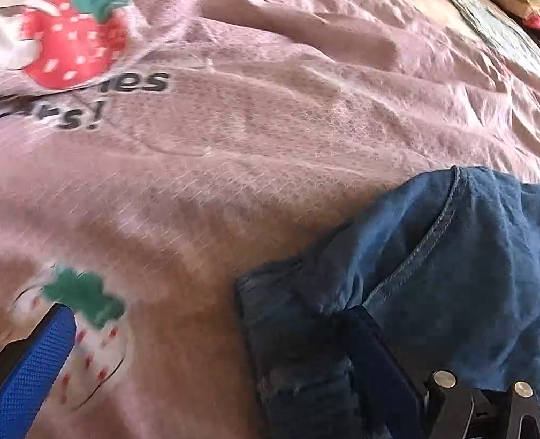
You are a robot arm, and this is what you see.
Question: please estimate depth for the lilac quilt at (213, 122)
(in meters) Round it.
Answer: 0.17 m.

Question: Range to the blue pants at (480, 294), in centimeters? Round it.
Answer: 12 cm.

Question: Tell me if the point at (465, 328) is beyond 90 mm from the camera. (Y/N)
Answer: Y.

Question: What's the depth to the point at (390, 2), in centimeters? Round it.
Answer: 35 cm.

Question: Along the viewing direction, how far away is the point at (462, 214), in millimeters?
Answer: 138 mm.

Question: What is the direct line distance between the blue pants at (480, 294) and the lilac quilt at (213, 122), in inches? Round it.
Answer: 6 in.

